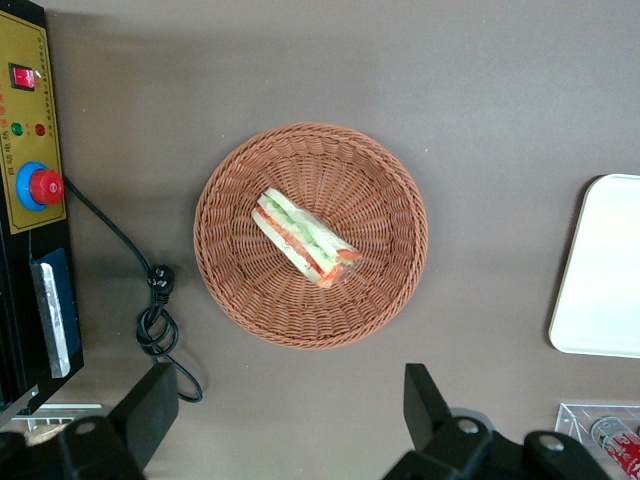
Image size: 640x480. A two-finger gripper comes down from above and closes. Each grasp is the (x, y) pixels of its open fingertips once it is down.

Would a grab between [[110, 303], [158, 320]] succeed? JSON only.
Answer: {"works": false, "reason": "blocked"}

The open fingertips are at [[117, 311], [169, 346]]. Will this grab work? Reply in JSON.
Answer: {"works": false, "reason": "finger_hits_object"}

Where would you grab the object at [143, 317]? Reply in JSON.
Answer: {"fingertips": [[144, 298], [178, 300]]}

